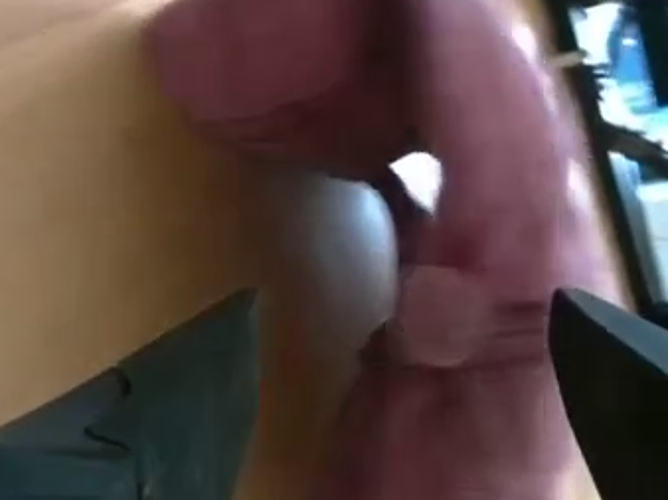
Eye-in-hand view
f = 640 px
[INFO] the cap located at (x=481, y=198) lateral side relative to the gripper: right
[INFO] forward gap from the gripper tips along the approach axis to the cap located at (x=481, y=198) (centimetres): 4
